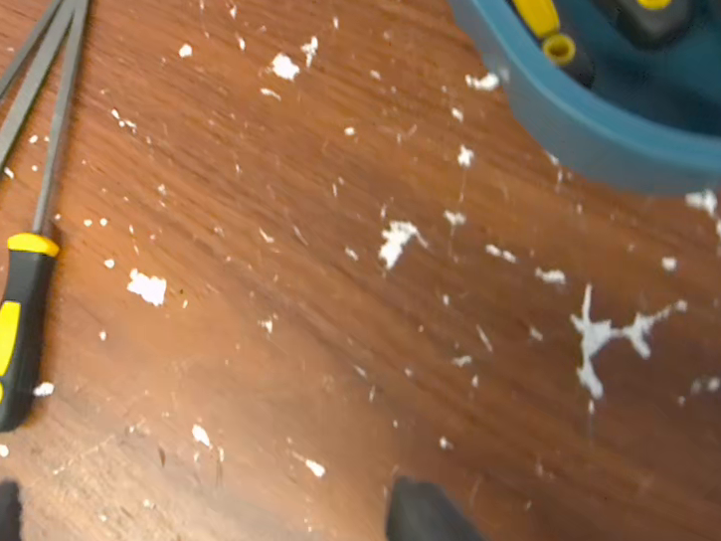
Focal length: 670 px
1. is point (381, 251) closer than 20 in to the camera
Yep
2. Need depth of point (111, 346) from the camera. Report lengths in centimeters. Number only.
22.5
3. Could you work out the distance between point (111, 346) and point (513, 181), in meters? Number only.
0.138
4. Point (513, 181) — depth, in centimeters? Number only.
22.4
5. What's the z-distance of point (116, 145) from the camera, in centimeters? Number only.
23.6
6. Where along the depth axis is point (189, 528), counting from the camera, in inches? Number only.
8.4
